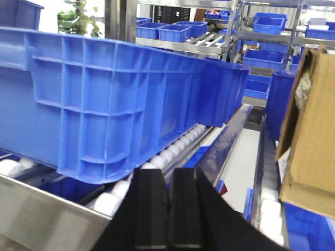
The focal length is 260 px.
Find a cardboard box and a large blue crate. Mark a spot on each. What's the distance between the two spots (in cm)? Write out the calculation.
Cardboard box: pixel (309, 136), depth ~ 31.8 cm
Large blue crate: pixel (105, 100), depth ~ 29.2 cm
Offset across the image ~ 24.4 cm
Depth offset = 31.8 - 29.2 = 2.6 cm
Straight-line distance = sqrt(offset across the image**2 + depth offset**2) = sqrt(24.4**2 + 2.6**2) = 24.5 cm
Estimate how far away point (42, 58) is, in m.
0.301
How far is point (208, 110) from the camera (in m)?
0.680
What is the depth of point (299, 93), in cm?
32.3
